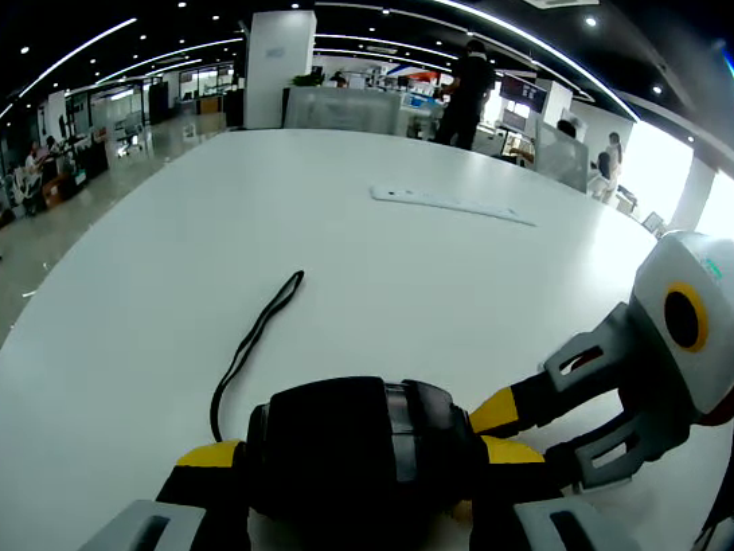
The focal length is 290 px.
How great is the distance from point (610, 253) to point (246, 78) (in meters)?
5.551

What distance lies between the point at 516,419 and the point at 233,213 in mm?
354

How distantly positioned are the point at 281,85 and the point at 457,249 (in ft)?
17.416

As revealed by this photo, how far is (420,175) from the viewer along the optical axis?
0.537 m

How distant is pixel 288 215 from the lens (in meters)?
0.329

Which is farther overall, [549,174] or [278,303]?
[549,174]

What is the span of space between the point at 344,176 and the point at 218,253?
0.276 m

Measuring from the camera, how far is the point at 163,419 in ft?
0.406

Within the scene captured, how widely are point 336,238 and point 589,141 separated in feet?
19.225

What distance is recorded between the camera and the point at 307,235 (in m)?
0.298

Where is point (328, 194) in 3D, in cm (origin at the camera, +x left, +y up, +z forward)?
(5.5, 11.7, 39.5)

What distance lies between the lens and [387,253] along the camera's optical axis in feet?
0.955

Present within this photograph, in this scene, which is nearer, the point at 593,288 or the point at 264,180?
the point at 593,288

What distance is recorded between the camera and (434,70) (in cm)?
456.8

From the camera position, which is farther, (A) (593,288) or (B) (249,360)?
(A) (593,288)

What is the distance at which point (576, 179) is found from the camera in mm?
1119

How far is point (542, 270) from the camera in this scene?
321 millimetres

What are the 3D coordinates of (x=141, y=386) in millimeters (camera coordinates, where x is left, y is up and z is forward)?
(152, -69, 136)

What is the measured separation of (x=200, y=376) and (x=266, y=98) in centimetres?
541.0

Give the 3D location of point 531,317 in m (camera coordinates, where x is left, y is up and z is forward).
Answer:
(-0.161, -0.038, 0.244)

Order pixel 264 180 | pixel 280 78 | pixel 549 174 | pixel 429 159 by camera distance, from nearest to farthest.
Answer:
pixel 264 180
pixel 429 159
pixel 549 174
pixel 280 78

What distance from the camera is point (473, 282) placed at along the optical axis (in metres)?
0.273

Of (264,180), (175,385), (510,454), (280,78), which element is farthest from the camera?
(280,78)
